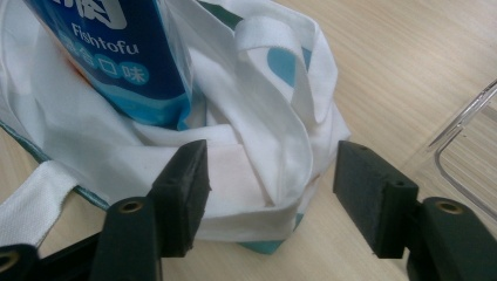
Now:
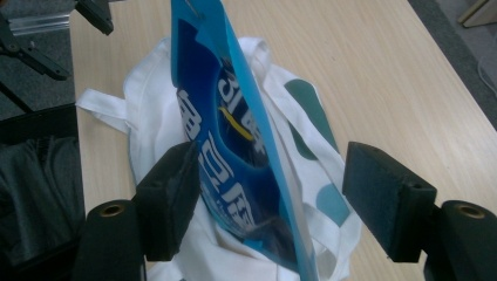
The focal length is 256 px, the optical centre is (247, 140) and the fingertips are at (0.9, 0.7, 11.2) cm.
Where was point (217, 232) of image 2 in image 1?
[138, 131]
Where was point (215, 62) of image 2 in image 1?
out of view
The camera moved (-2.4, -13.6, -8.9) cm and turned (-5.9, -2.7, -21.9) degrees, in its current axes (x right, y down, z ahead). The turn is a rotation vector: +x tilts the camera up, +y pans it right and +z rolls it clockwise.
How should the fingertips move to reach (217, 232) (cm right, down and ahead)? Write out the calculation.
Same point in image 1: (138, 131)
Lens distortion: small
With the camera's turn undone = (138, 131) rotated by (5.9, 2.7, 21.9) degrees = (166, 68)
Disparity in y = 68 - 232 = -164 px
Pixels from centre = 68 - 140 = -72 px
Depth = (focal length * move down - pixels from centre * move ahead) / disparity = (256 * (-13.6) - (-72) * (-8.9)) / (-164) = (-3481.6 - 640.8) / (-164) = -4122.4 / (-164) = 25.1 cm
Right of the camera = (x - centre x) * depth / focal length = (217 - 247) * 25.1 / 256 = -2.9 cm
Down from the camera = (y - centre y) * depth / focal length = (232 - 140) * 25.1 / 256 = 9.0 cm
Offset = (right, down, depth) - fingertips = (-2.9, 9.0, 25.1) - (0.9, 0.7, 11.2) = (-3.8, 8.3, 13.9) cm
Would closing now pinch that exact spot? no
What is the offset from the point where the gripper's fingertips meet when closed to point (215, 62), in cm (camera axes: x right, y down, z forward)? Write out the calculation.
Same point in image 1: out of view, so can't triangulate
Depth by eye ≈ 15.3 cm
Right of the camera = (x - centre x) * depth / focal length = (215 - 247) * 15.3 / 256 = -1.9 cm
Down from the camera = (y - centre y) * depth / focal length = (62 - 140) * 15.3 / 256 = -4.7 cm
Offset = (right, down, depth) - fingertips = (-1.9, -4.7, 15.3) - (0.9, 0.7, 11.2) = (-2.8, -5.4, 4.1) cm
Would closing now pinch that exact spot? no
